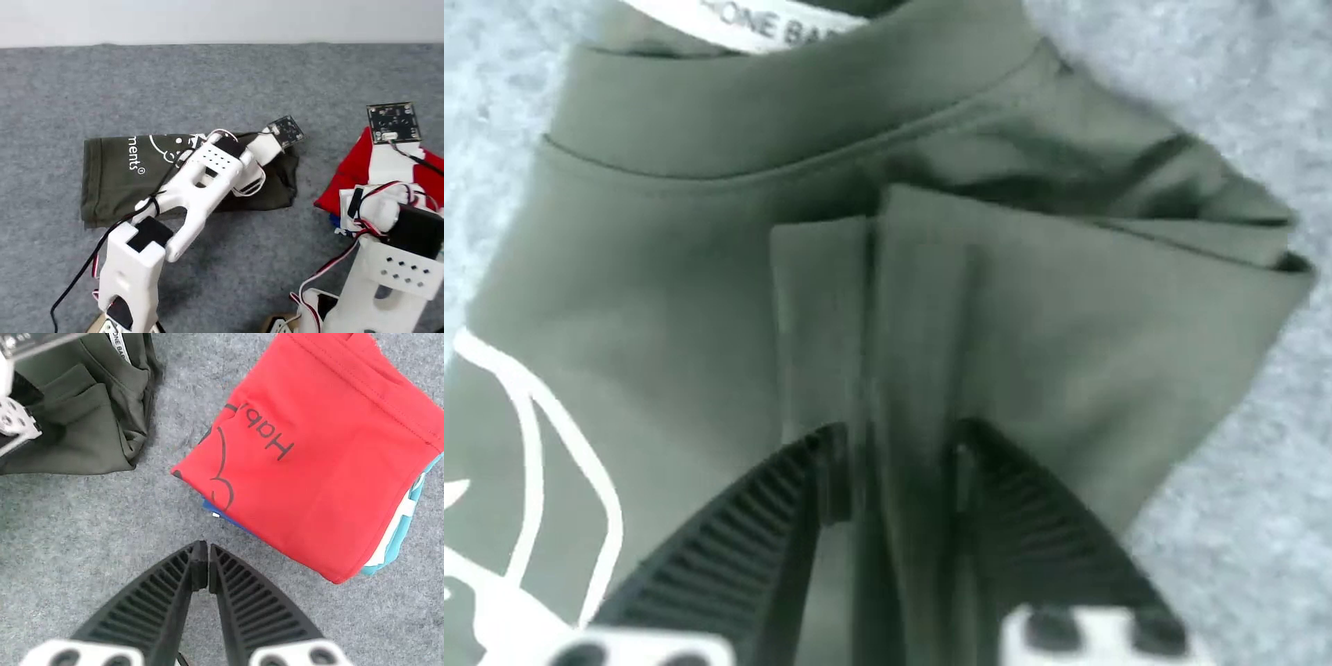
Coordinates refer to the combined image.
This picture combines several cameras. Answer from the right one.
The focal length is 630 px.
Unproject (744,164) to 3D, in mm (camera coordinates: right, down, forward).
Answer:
(-25, -29, 109)

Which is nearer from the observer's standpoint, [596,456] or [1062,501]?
[1062,501]

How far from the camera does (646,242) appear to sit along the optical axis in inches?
4.52

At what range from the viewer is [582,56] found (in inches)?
4.18

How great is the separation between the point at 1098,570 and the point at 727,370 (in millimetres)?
76

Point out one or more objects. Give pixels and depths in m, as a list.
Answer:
- green cloth (902, 306): 0.113 m

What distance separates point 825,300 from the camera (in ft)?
0.380

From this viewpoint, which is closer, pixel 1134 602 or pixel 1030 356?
pixel 1134 602

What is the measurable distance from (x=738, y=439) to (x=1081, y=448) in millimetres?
67

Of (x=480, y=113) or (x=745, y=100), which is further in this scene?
(x=480, y=113)

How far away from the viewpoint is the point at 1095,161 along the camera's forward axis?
0.347 feet

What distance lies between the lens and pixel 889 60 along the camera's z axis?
99mm

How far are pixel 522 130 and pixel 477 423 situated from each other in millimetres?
66

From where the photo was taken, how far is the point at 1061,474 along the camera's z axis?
0.118m

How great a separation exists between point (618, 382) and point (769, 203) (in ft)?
0.160

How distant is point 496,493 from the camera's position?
0.465 ft

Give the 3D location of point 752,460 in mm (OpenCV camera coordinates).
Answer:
(-27, 26, 128)

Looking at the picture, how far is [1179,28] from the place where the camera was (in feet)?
0.399
